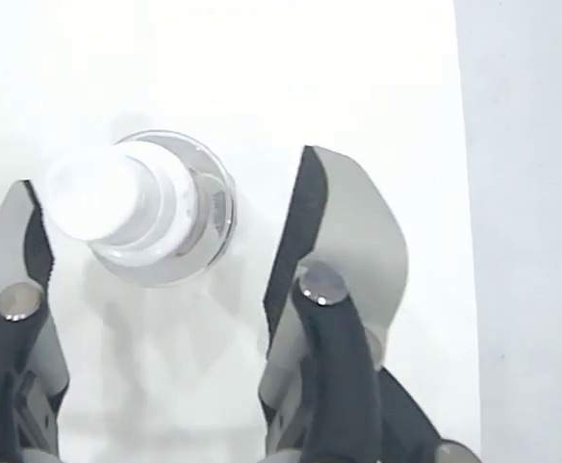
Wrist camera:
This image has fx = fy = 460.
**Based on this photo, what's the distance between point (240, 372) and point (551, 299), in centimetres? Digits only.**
71.9

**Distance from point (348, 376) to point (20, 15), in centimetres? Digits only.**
22.2

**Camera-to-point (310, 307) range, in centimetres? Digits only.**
8.0

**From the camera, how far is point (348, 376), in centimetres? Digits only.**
7.4

